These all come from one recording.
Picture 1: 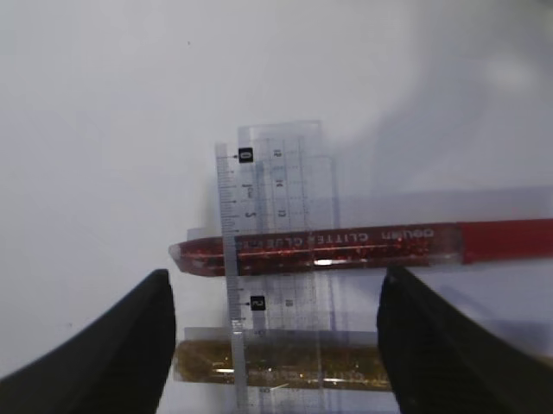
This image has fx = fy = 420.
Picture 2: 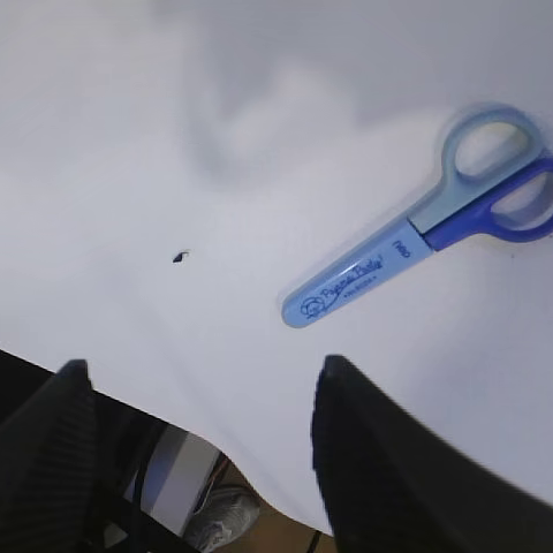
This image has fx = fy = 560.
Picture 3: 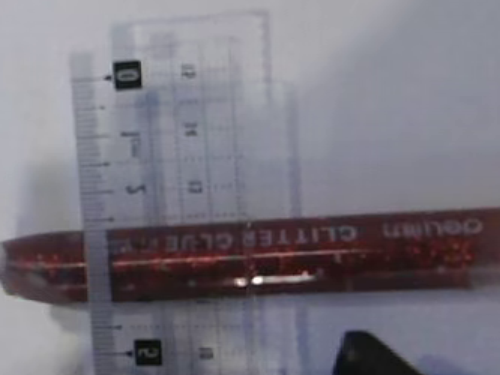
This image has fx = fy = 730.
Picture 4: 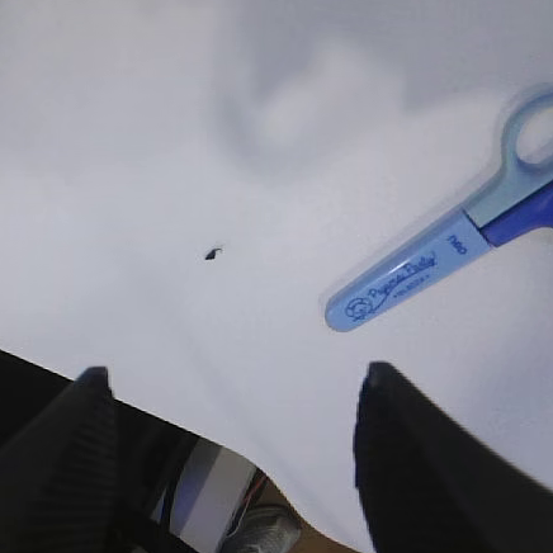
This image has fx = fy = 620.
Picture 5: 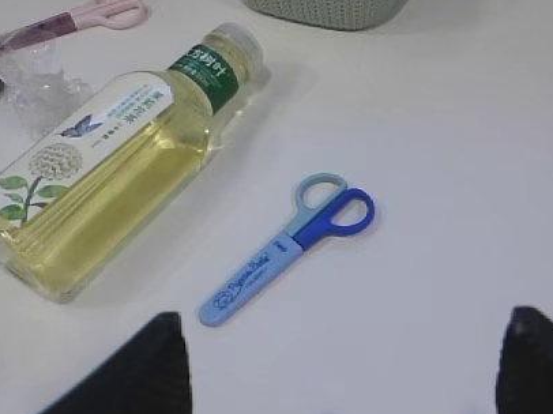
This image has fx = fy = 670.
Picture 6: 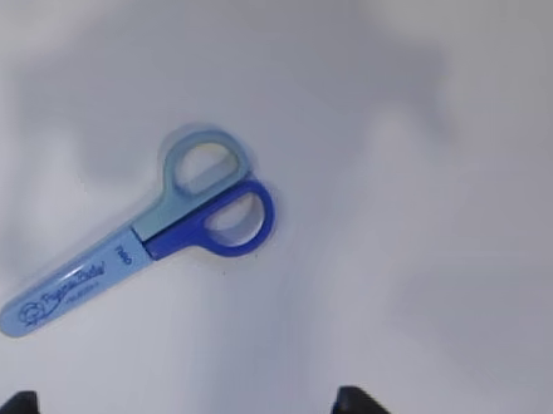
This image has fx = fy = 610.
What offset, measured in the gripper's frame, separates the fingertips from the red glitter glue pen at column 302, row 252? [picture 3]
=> The red glitter glue pen at column 302, row 252 is 2.8 centimeters right, 1.0 centimeters up and 1.6 centimeters forward.
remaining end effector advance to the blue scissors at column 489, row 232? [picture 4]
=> It's 10.3 centimeters.
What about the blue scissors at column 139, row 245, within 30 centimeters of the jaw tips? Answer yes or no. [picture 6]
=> Yes.
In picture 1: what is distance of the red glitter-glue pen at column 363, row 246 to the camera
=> It's 14.1 centimeters away.
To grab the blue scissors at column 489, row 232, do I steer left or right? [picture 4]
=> Right, as far as I can tell.
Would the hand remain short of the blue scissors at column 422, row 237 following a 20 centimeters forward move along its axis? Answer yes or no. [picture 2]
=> No.
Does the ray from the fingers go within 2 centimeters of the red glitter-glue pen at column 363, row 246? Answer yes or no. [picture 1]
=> No.
